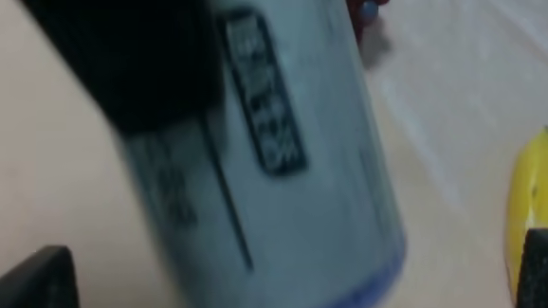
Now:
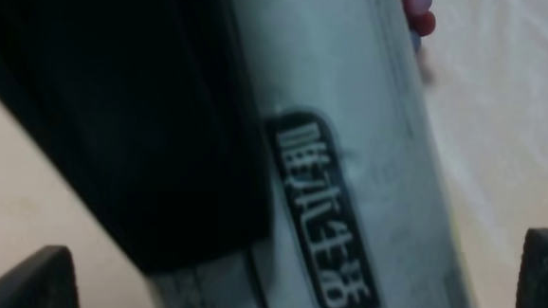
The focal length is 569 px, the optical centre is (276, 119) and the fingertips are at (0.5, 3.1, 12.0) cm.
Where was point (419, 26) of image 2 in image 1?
out of view
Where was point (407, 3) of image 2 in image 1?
out of view
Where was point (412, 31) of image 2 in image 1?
[370, 1]
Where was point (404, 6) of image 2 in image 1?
out of view
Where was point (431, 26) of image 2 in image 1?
out of view
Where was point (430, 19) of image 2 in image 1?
out of view
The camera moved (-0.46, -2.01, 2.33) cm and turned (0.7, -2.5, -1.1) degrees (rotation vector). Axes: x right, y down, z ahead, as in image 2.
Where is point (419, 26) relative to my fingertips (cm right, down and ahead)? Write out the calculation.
Match in image 1: out of view, so can't triangulate
Depth: about 34.8 cm
Right of the camera = (x - centre x) * depth / focal length = (419 - 276) * 34.8 / 569 = 8.7 cm
Down from the camera = (y - centre y) * depth / focal length = (26 - 119) * 34.8 / 569 = -5.7 cm
Offset = (right, down, depth) - fingertips = (8.7, -5.7, 34.8) - (0.5, 3.1, 12.0) = (8.2, -8.8, 22.8) cm
Between the fingers? no
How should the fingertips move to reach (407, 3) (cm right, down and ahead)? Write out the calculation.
Match in image 1: out of view, so can't triangulate
Depth: about 34.2 cm
Right of the camera = (x - centre x) * depth / focal length = (407 - 276) * 34.2 / 569 = 7.9 cm
Down from the camera = (y - centre y) * depth / focal length = (3 - 119) * 34.2 / 569 = -7.0 cm
Offset = (right, down, depth) - fingertips = (7.9, -7.0, 34.2) - (0.5, 3.1, 12.0) = (7.4, -10.1, 22.2) cm
Between the fingers? no
